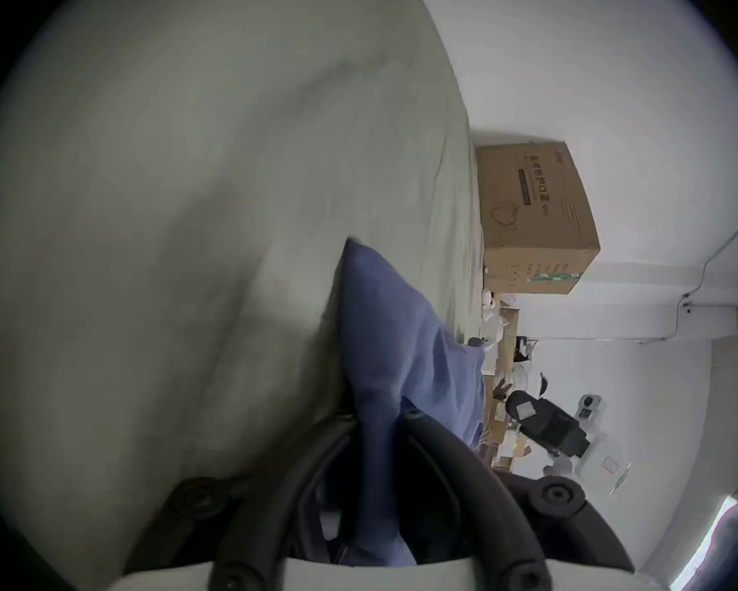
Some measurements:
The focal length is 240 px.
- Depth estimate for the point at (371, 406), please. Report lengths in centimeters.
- Around 9.0 cm.
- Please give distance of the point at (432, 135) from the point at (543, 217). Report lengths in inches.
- Estimated: 32.8 in.
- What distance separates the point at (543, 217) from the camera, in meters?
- Its depth is about 0.751 m.
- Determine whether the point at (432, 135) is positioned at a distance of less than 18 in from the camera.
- yep
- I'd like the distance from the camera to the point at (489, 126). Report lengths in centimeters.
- The camera is 84.9 cm from the point at (489, 126).
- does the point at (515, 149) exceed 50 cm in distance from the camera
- yep
